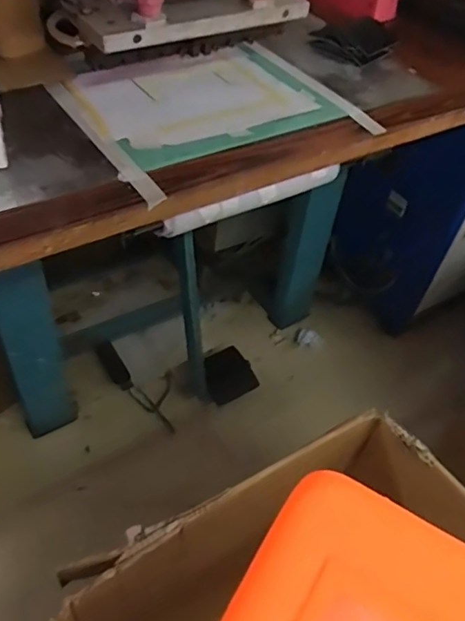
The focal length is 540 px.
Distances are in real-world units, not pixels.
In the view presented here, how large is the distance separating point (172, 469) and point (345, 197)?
72.9 cm

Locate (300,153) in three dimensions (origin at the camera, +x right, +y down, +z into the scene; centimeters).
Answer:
(8.4, -19.7, 68.2)

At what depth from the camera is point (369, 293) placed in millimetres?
1427

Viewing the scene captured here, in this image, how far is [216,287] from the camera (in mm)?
1446

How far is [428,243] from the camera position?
1310mm

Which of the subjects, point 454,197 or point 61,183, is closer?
point 61,183

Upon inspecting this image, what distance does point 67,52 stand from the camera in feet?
2.448

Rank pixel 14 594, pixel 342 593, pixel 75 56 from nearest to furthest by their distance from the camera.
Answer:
pixel 342 593 < pixel 75 56 < pixel 14 594

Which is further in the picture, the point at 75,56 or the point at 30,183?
the point at 75,56

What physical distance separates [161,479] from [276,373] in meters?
0.388

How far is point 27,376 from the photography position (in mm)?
1031

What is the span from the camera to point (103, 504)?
1.108 m

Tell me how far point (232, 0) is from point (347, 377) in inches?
38.89

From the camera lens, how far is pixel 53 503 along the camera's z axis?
1084 mm

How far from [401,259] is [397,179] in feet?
0.700

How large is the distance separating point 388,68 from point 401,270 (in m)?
0.615

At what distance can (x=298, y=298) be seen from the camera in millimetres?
1452

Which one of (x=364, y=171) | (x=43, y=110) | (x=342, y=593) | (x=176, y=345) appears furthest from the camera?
(x=176, y=345)

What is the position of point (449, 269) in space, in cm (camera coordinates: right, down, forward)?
(51.0, -9.8, 131.6)

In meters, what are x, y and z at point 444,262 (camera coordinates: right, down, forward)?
(0.487, -0.110, 1.284)

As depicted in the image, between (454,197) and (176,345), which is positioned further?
(176,345)

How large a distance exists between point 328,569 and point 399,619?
0.127ft

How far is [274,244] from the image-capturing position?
4.374 ft
